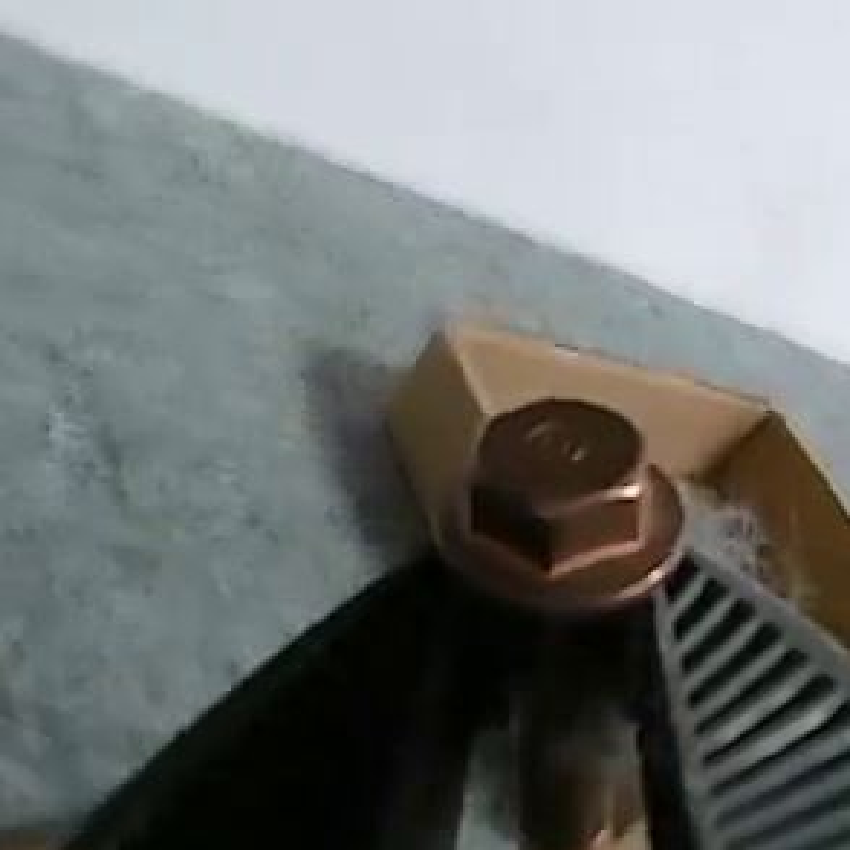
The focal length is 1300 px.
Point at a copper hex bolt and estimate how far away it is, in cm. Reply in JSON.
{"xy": [565, 524], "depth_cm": 11.2}
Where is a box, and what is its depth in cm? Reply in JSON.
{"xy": [712, 438], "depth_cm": 46.1}
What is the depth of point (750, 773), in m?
0.094
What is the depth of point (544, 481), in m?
0.114
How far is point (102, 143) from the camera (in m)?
0.412
